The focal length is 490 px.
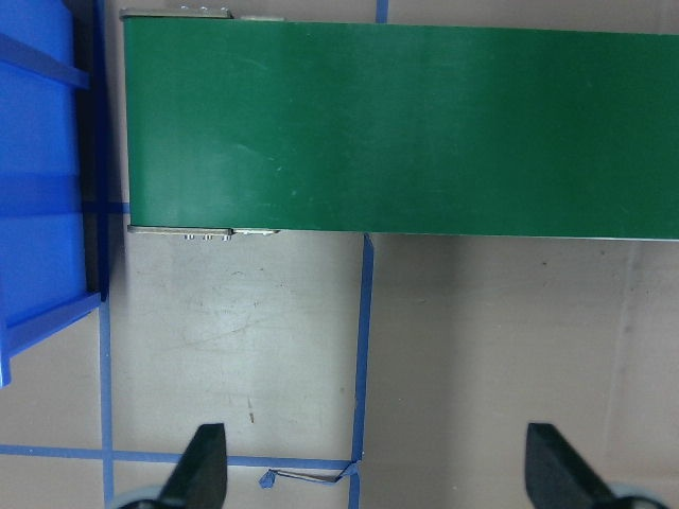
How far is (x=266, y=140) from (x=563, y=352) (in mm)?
331

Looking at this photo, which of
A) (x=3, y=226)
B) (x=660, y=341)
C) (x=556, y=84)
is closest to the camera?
(x=3, y=226)

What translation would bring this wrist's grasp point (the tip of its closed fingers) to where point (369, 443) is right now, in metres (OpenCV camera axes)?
(0.014, 0.122, 0.311)

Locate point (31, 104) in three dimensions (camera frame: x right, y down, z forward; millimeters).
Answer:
(-226, -111, 357)

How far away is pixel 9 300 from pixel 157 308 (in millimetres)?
132

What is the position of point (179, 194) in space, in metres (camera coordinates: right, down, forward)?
(-0.122, -0.047, 0.369)

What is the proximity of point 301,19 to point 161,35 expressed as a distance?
0.12 m

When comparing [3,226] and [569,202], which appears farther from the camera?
[569,202]

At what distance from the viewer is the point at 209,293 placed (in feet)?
1.48

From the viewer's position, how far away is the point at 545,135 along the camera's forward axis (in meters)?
0.37

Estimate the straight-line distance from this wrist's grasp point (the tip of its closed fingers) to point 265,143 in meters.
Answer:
0.26

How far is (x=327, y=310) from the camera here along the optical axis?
453mm

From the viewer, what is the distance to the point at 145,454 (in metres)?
0.47

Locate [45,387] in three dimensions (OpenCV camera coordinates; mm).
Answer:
(-280, 124, 462)

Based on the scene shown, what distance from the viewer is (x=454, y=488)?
479 millimetres

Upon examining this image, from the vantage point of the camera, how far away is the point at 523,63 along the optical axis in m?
0.36

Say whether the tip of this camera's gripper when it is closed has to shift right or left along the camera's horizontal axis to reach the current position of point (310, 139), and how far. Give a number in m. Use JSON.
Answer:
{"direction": "left", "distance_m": 0.036}

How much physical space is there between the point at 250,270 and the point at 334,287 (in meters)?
0.08

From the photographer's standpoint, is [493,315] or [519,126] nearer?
[519,126]

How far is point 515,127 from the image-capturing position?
0.36 m

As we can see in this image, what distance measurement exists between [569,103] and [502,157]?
6.2cm

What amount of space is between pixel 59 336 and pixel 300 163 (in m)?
0.29

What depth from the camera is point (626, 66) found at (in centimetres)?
35.9

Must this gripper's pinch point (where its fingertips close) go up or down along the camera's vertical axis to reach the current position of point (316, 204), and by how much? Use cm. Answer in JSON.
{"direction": "up", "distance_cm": 9.7}

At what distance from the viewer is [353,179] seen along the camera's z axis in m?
0.37

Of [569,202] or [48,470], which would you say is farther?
[48,470]

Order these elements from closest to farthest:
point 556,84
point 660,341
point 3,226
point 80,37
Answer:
point 3,226
point 556,84
point 80,37
point 660,341
